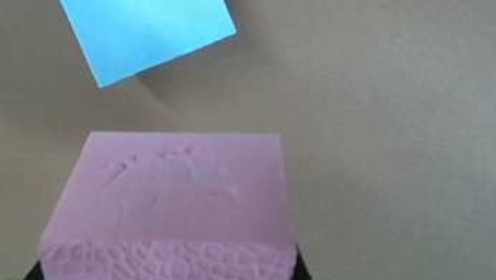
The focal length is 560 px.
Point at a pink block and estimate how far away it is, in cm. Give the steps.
Pixel: (169, 237)
Opposite edges: (43, 267), (293, 267)
Apparent size = 293 - 43 = 250 px
True size ≈ 5.6 cm
Distance = focal length * true size / apparent size = 560 * 5.6 / 250 = 12.5 cm
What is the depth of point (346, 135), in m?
0.29
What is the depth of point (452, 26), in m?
0.28
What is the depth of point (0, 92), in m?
0.28
